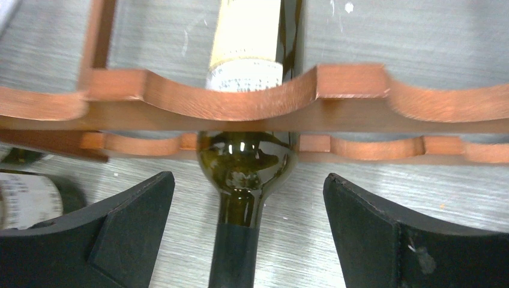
If the bottle seen at [39, 196] were knocked directly away from the scalloped rail seen at [416, 147], would it slide toward the right or left edge of the picture?
left
As the wrist camera sees it, which direction, right or left, takes the gripper away from contact with the bottle seen at [39, 196]?
right
In the picture, is moving to the scalloped rail seen at [416, 147] from the centre a move towards or away from the left edge?
away from
